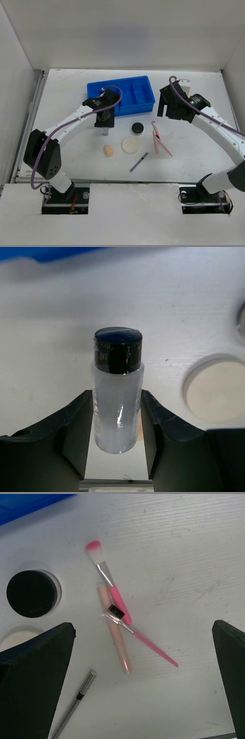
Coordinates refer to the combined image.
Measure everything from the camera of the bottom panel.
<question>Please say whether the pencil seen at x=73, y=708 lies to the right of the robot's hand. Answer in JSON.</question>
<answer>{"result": false}</answer>
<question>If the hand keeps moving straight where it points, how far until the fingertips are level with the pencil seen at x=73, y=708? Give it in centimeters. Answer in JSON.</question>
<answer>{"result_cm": 2}</answer>
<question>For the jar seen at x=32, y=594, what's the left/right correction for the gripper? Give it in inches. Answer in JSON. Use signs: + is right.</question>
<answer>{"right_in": -6}</answer>
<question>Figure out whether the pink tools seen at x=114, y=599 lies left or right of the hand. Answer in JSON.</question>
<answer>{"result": "left"}</answer>
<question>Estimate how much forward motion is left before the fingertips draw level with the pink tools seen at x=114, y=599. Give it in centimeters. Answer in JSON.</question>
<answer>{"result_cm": 13}</answer>
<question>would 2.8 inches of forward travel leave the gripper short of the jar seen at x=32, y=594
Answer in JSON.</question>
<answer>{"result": true}</answer>
